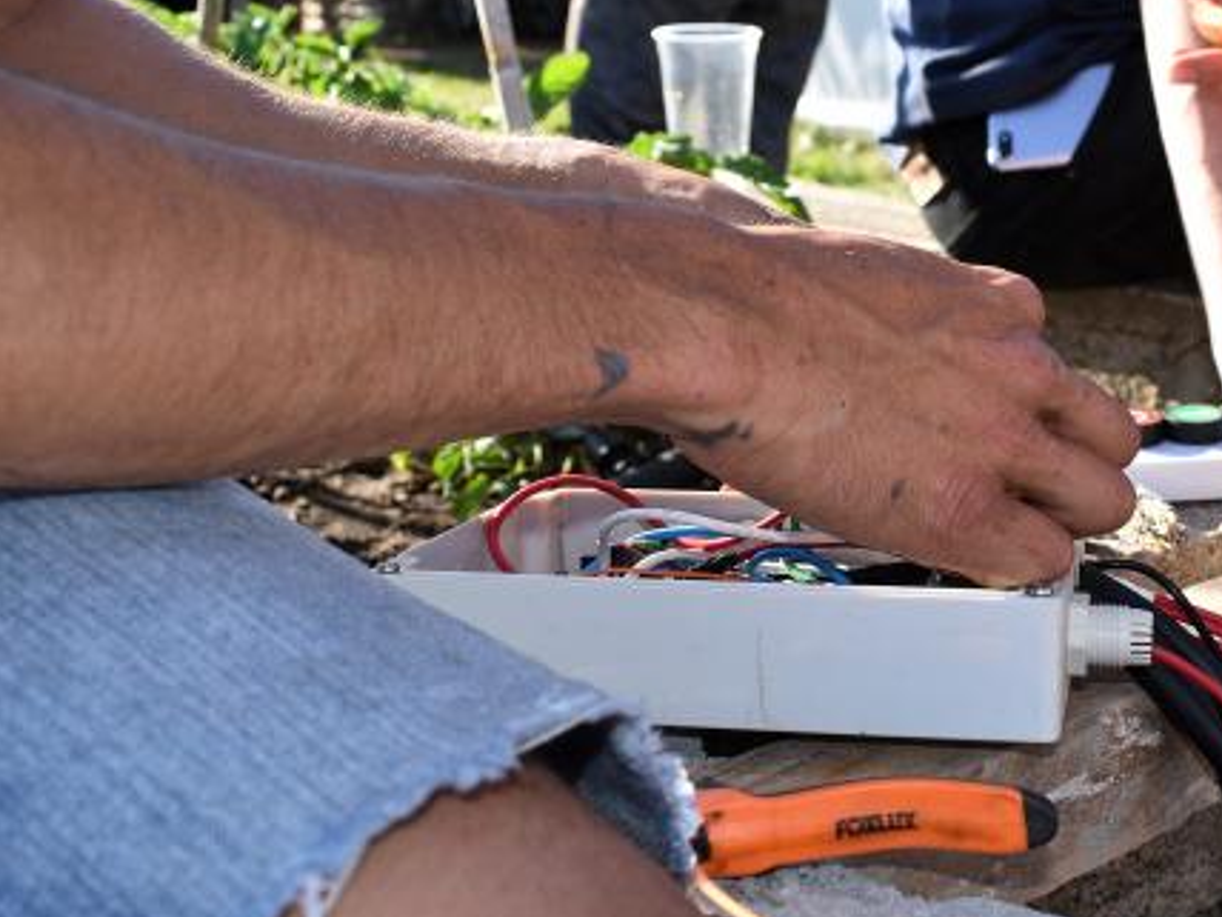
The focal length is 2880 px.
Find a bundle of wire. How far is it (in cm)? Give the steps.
Location: (692, 544)
Opposite edges: (486, 515), (926, 572)
Size in pixels = √((926 - 486)² + (572 - 515)²) = 444 px
Physical size ≈ 14.2 cm
Distance from the camera = focal length · physical size / size in pixels = 2880 · 14.2 / 444 = 92.1 cm
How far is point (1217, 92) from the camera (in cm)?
120.2
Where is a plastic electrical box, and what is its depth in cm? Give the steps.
Location: (769, 635)
Opposite edges: (392, 572), (1146, 647)
Size in pixels = √((1146 - 392)² + (647 - 572)²) = 758 px
Physical size ≈ 22.9 cm
Distance from the camera = focal length · physical size / size in pixels = 2880 · 22.9 / 758 = 87.0 cm
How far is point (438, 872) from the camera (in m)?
0.629
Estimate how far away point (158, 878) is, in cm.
61.2
